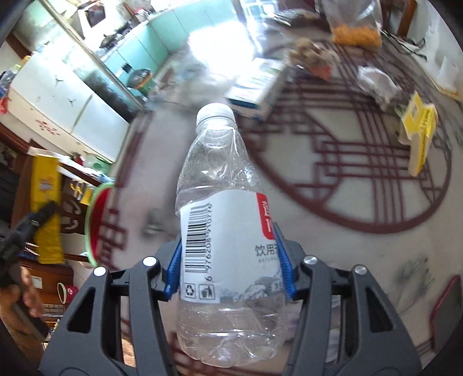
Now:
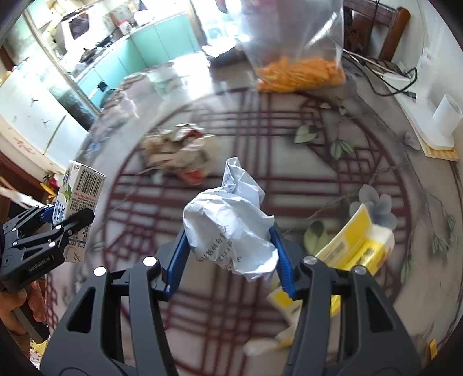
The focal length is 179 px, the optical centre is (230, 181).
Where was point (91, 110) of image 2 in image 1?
[120, 89]
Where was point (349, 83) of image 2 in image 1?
[383, 45]
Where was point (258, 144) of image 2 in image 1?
[350, 66]
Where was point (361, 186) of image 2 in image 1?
[409, 93]
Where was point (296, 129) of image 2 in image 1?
[366, 63]
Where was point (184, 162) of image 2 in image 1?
[327, 59]
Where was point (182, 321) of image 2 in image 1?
[351, 167]
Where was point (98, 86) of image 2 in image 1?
[123, 68]
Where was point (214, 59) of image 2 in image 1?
[291, 20]
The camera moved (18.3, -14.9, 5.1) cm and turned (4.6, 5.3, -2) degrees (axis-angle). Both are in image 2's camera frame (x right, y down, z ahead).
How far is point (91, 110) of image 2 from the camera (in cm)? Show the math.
Match in image 1: (120, 89)
Lens distortion: too large to triangulate
Depth by eye ≈ 123.5 cm
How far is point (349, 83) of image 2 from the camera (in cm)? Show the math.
Match in image 1: (383, 45)
Lens distortion: too large to triangulate
Depth by eye ≈ 24.5 cm
